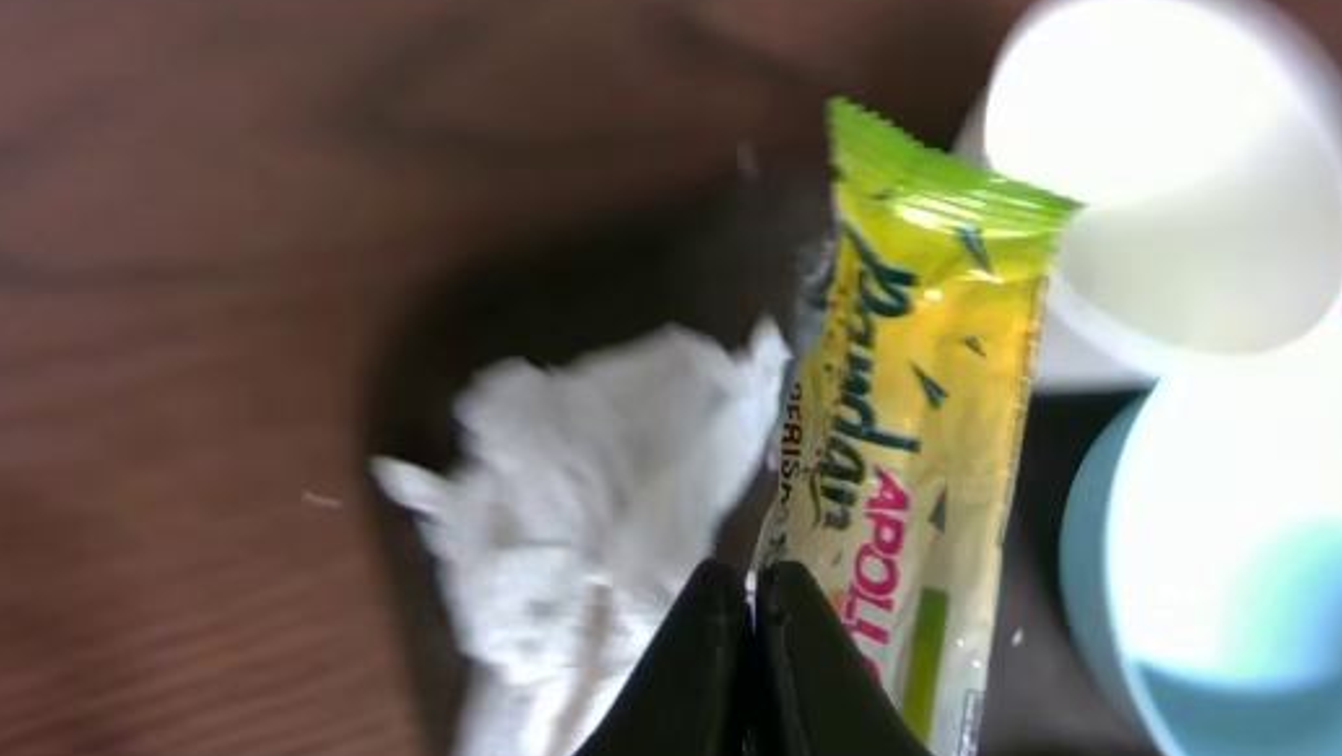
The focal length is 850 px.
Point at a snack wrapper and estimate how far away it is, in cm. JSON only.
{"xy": [902, 422], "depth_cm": 10.2}
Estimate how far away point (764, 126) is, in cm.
24.4
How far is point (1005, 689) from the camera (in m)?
0.211
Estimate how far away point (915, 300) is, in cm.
10.7
